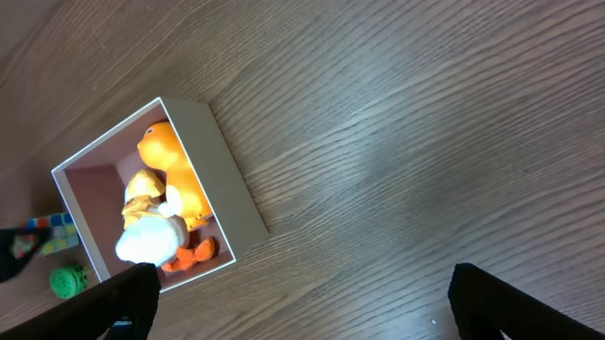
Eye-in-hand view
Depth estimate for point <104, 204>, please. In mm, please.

417

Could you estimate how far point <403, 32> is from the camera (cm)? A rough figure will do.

33

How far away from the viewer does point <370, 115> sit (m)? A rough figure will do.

0.35

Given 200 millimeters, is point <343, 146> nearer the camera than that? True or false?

false

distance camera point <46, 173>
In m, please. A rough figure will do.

0.51

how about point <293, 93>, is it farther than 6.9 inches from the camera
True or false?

true

